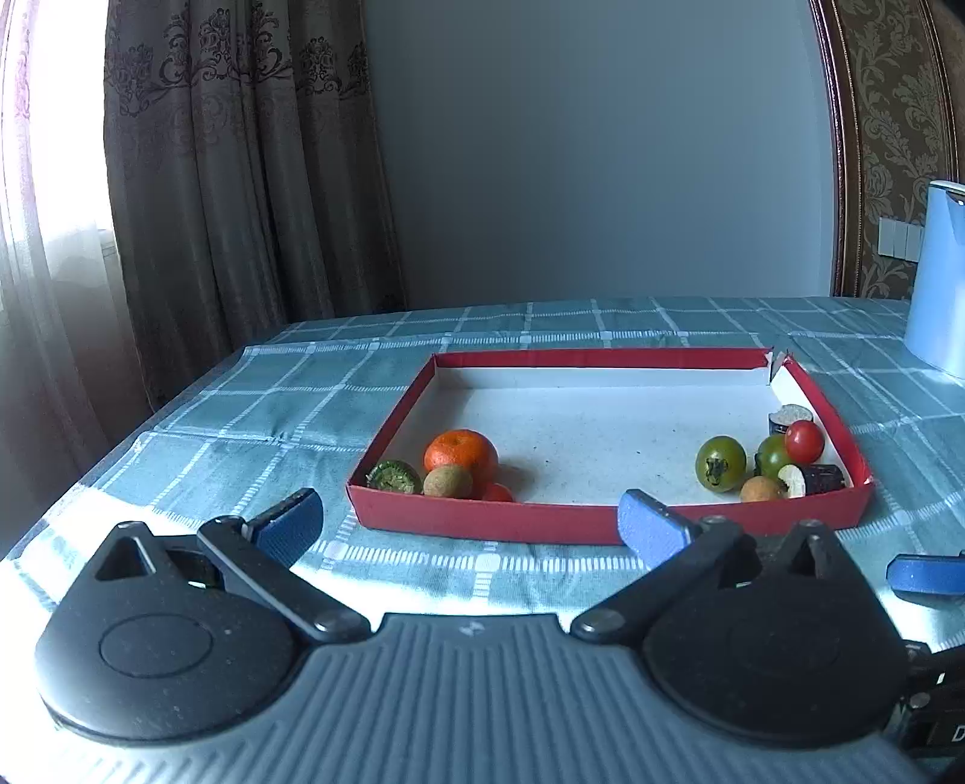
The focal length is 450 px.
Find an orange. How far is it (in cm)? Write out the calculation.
Pixel: (470, 450)
Endpoints: (430, 442), (495, 470)
Apparent span = √((495 − 430)² + (470 − 442)²) = 71 px
Real span ≈ 4.3 cm
Distance = focal length × real span / apparent span = 450 × 4.3 / 71 = 27.3 cm
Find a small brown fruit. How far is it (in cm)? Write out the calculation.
Pixel: (450, 480)
Endpoints: (425, 479), (472, 482)
Apparent span = √((472 − 425)² + (482 − 479)²) = 47 px
Real span ≈ 2.7 cm
Distance = focal length × real span / apparent span = 450 × 2.7 / 47 = 25.9 cm
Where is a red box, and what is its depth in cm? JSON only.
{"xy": [584, 406], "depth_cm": 35.2}
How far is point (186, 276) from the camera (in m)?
0.749
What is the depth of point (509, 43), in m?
0.933
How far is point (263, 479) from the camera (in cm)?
30.9
